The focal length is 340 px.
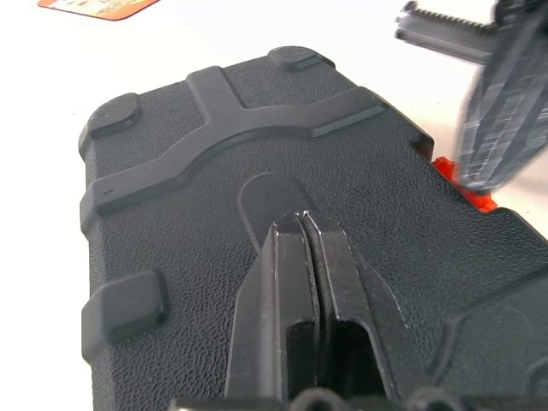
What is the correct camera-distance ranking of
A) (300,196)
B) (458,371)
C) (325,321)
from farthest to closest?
1. (300,196)
2. (458,371)
3. (325,321)

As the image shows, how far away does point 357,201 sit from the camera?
12.1cm

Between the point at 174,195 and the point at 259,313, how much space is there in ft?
0.27

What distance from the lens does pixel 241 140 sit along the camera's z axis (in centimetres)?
14.8

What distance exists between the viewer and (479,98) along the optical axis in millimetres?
96

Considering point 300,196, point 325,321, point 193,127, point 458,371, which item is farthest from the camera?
point 193,127

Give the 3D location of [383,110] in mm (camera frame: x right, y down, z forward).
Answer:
(49, -44, 153)

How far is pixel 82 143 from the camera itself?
17.1 cm

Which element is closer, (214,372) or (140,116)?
(214,372)

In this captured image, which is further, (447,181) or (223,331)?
(447,181)

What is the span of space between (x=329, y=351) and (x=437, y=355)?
4.2 centimetres

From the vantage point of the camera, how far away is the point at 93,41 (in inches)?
13.30

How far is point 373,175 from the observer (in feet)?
0.42

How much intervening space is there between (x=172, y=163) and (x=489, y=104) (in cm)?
11.2

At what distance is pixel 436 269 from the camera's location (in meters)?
0.10

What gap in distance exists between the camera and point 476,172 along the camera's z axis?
0.10m

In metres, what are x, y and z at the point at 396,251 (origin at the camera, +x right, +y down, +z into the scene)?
(0.039, 0.014, 0.107)

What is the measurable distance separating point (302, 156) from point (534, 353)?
9.5 centimetres

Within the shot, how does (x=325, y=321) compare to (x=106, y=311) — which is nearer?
(x=325, y=321)

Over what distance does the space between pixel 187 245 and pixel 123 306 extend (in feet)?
0.09

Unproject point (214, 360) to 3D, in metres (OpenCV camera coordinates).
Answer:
(-0.016, 0.042, 0.093)

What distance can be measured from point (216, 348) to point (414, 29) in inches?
6.02

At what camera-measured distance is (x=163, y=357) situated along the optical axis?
95 millimetres
